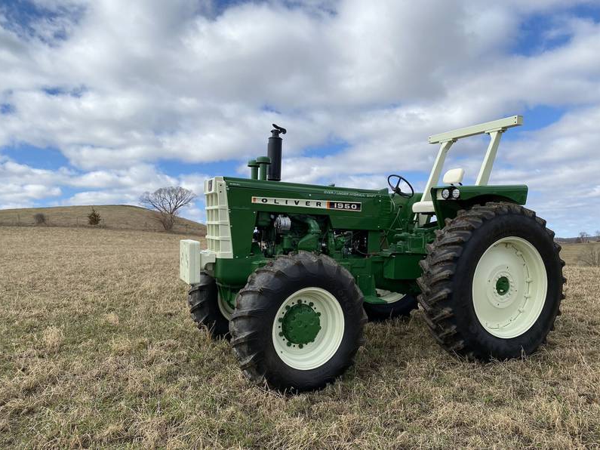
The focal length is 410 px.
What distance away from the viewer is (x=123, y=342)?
4350 mm

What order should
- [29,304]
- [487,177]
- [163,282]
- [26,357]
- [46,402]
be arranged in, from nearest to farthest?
1. [46,402]
2. [26,357]
3. [487,177]
4. [29,304]
5. [163,282]

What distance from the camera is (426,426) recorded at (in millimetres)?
2741

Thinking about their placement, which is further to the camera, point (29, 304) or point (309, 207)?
point (29, 304)

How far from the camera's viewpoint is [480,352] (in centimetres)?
382

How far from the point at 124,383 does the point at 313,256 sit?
1850mm

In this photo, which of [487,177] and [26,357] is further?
[487,177]

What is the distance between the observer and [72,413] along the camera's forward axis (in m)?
2.82

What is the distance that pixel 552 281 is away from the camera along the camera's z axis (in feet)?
14.0

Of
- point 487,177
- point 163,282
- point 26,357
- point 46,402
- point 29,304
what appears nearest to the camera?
point 46,402

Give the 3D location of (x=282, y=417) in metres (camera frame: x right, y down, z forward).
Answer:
(-0.12, 1.30, 2.80)

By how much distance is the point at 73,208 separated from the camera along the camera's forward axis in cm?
5450

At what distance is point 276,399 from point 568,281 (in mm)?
8244

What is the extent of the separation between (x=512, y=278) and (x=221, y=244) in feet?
9.71

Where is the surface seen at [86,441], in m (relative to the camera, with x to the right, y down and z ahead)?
(-1.32, 1.33, 2.56)

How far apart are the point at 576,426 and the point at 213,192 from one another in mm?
3349

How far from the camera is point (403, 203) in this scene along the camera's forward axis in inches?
203

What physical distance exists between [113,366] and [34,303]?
143 inches

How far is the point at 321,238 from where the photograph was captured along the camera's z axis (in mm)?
4395

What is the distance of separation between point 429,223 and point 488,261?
132 cm

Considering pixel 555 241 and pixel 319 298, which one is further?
pixel 555 241

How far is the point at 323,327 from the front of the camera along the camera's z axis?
361cm

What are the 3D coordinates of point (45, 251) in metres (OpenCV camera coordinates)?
(-10.51, 1.08, 17.12)
